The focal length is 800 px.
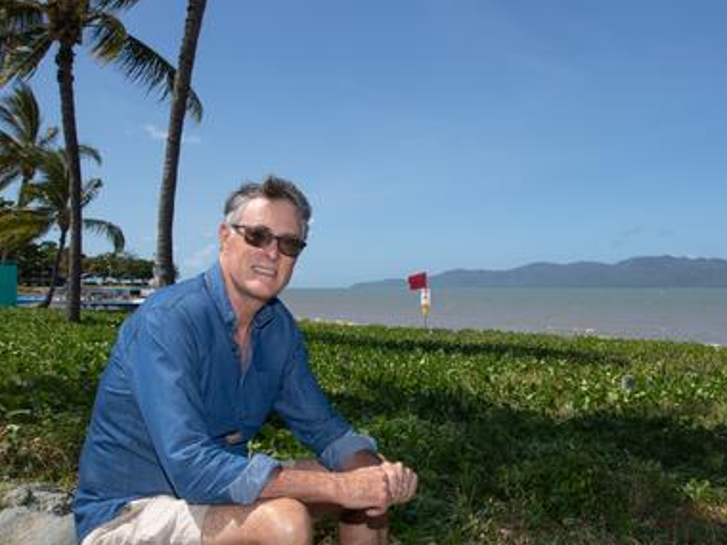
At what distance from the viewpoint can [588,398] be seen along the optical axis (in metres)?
8.98

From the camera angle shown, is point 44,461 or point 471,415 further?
point 471,415

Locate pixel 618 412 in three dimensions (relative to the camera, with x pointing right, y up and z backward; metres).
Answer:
(2.81, -1.54, -8.47)

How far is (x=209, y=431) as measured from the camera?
3169 mm

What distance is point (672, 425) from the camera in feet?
24.4

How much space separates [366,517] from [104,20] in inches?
780

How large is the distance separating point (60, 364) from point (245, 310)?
8021mm

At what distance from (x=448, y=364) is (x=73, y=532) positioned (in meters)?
8.73

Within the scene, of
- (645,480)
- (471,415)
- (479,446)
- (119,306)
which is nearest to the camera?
(645,480)

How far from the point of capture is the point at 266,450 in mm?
6166

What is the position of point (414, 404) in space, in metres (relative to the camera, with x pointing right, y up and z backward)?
(0.56, -1.43, -8.57)

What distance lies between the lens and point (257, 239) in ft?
10.4

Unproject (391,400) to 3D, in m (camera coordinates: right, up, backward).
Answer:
(0.31, -1.42, -8.75)

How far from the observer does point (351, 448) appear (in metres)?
3.43

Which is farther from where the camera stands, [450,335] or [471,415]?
[450,335]

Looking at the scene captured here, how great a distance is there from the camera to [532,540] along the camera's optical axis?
439cm

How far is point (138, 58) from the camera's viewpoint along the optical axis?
20.8m

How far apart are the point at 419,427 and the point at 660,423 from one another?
105 inches

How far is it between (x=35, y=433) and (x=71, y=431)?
0.34 metres

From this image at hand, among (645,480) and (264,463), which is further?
(645,480)

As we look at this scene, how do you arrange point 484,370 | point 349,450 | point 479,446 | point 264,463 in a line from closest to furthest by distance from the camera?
point 264,463, point 349,450, point 479,446, point 484,370

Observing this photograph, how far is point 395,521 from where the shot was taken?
14.9ft

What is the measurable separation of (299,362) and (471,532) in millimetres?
1711
